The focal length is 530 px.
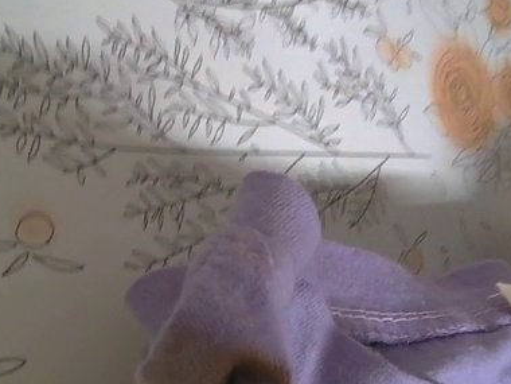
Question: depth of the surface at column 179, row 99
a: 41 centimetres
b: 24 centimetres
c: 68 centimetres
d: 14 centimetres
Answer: d

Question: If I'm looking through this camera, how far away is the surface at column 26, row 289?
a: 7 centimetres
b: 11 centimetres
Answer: b

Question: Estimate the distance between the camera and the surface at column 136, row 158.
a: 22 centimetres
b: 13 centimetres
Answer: b

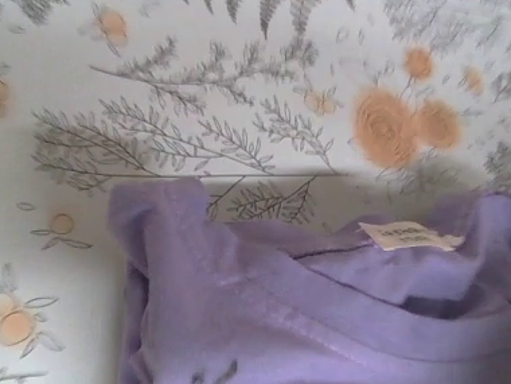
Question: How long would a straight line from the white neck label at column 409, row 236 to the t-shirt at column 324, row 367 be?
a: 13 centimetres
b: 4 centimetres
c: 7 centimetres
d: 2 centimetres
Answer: c

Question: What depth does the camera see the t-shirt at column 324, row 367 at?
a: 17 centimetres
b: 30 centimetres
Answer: a

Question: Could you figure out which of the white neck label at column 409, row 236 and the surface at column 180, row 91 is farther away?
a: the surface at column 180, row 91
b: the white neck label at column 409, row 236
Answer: a

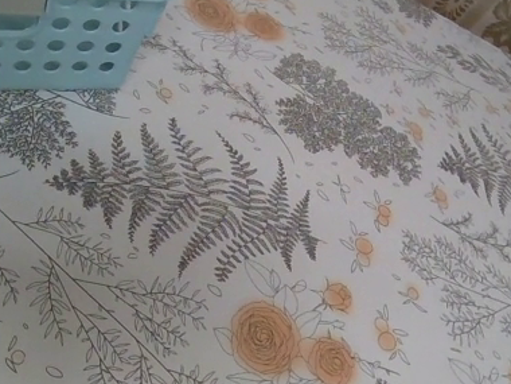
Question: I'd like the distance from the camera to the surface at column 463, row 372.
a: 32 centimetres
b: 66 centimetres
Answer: a

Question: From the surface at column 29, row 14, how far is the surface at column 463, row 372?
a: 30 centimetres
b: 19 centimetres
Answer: a

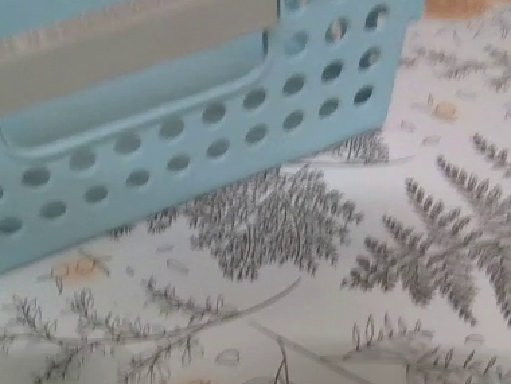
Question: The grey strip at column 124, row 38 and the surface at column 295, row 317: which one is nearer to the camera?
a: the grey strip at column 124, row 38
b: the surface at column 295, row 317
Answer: a

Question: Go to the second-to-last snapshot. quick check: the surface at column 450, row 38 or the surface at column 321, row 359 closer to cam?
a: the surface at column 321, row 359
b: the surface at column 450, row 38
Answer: a

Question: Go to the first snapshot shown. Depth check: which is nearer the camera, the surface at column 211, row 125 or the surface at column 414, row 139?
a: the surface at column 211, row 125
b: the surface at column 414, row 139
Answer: a

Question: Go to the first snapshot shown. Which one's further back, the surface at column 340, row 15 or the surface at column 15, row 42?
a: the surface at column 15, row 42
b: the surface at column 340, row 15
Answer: b

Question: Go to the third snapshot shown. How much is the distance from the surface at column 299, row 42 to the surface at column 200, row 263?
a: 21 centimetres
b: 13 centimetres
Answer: a

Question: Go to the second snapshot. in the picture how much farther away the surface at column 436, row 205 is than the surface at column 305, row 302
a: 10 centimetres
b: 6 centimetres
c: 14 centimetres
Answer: a

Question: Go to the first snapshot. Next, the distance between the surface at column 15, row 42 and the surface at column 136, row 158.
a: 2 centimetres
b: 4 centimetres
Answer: b

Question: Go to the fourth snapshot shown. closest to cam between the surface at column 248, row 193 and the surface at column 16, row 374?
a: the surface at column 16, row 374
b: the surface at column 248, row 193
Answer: a

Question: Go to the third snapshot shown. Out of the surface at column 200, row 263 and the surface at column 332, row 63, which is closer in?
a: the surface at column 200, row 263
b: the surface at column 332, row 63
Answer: a

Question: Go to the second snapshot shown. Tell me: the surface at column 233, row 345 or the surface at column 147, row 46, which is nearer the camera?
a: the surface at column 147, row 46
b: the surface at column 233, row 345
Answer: b

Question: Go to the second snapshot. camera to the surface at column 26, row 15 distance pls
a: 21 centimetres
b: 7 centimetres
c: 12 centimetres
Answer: a

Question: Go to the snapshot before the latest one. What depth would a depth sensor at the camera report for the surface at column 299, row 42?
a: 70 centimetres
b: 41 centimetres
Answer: b

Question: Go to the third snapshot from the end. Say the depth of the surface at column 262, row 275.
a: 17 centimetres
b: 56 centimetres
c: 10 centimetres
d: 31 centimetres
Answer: a

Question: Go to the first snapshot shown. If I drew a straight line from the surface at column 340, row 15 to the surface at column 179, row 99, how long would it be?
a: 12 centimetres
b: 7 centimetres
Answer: b

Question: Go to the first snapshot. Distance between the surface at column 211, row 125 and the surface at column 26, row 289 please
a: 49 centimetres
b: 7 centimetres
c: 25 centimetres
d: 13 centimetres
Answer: b

